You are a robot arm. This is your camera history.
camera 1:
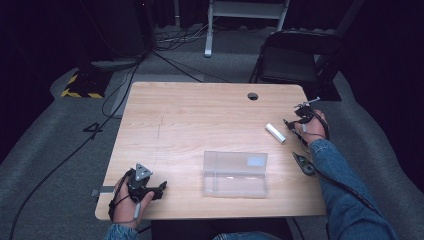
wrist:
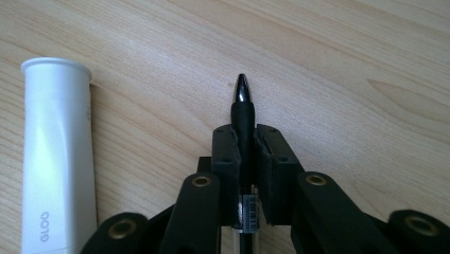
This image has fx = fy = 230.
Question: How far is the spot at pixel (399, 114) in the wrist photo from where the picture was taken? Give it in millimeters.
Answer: 120 mm

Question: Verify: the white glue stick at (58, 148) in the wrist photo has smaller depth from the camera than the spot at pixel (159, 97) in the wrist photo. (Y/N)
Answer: Y

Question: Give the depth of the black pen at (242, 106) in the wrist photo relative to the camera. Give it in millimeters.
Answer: 93 mm

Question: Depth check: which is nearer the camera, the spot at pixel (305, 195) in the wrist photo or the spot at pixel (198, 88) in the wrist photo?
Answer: the spot at pixel (305, 195) in the wrist photo

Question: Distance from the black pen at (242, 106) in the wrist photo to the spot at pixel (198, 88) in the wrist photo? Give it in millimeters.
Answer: 38 mm

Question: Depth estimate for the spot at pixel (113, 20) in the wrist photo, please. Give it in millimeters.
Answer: 131 mm

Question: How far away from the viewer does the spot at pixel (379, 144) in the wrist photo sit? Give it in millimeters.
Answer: 116 mm

